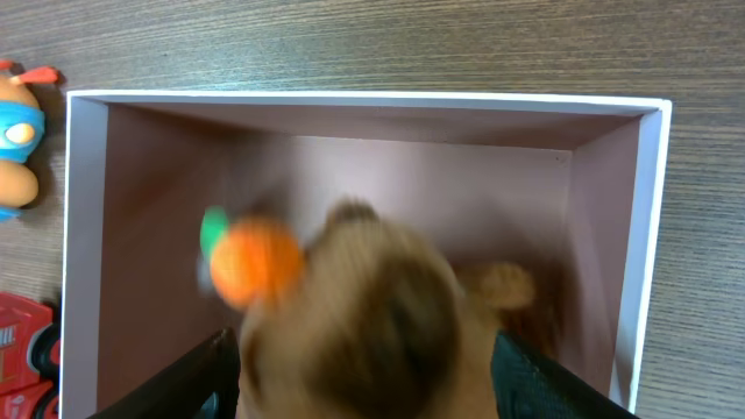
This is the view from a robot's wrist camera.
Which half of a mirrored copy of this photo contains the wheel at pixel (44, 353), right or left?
Right.
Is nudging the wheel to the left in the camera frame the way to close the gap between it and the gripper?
No.
